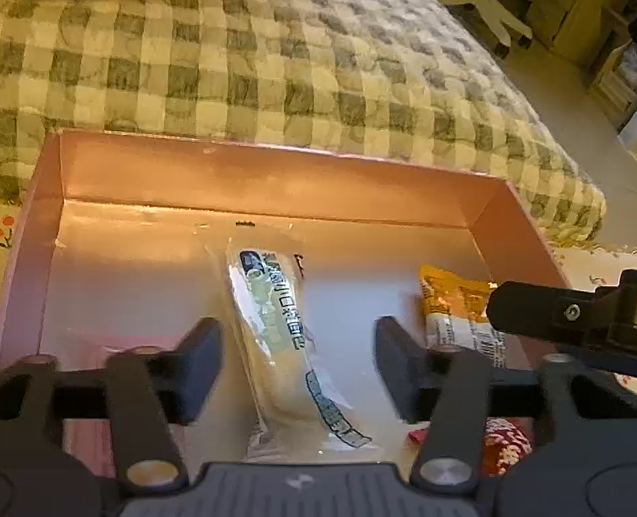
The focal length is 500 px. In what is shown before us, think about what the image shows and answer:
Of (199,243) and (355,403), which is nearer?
(355,403)

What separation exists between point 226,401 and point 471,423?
0.134 meters

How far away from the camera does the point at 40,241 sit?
18.0cm

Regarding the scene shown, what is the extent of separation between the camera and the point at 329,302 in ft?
0.782

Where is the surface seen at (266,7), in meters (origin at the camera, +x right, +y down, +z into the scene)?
(-0.031, -0.152, 0.272)

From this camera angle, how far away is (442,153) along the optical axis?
28.5cm

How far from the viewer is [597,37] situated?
70.40 inches

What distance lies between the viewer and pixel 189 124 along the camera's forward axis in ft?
0.757

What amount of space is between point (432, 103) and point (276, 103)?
9.9cm

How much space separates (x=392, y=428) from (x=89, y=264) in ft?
0.499

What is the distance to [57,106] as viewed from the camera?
0.676 feet

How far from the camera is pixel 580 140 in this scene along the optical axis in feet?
4.483

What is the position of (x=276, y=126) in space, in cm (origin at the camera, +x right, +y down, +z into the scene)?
(-2.2, -6.8, 24.7)

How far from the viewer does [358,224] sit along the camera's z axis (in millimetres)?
278

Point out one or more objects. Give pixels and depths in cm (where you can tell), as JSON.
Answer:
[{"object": "clear-wrapped snack", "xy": [283, 332]}, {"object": "pink box", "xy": [274, 174], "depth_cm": 24.3}, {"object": "pink pack", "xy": [122, 346]}]

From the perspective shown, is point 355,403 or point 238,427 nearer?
point 238,427

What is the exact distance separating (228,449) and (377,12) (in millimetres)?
300

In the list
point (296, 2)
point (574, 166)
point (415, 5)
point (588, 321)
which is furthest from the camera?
point (415, 5)
